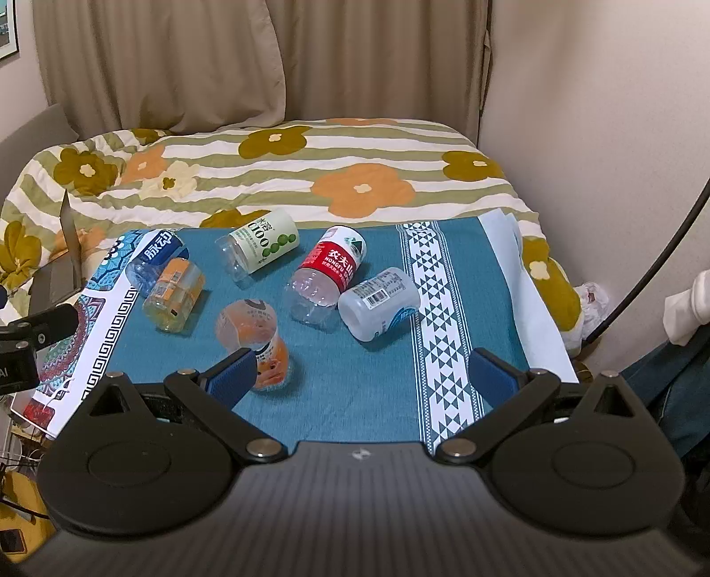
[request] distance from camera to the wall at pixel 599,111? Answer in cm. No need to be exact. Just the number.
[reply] 62
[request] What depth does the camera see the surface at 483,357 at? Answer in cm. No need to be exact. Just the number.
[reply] 12
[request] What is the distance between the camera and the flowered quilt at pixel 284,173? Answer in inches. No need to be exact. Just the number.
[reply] 38
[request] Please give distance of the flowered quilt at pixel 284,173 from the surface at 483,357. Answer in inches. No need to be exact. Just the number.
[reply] 38
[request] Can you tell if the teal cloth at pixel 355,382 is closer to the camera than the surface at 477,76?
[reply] Yes
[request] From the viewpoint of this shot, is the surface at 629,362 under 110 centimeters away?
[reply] Yes
